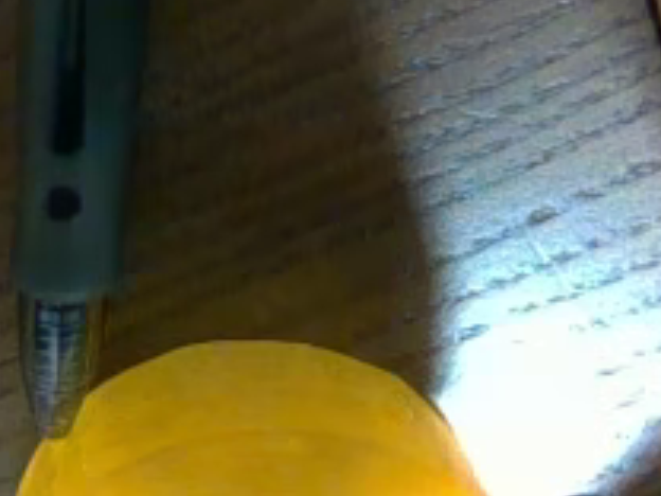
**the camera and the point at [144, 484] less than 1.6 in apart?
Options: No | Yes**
No

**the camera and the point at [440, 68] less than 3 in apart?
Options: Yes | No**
No

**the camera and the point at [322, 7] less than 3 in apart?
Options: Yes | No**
No

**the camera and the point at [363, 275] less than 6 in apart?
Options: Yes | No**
Yes

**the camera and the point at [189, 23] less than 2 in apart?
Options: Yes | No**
No

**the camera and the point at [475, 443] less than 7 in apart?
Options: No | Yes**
Yes

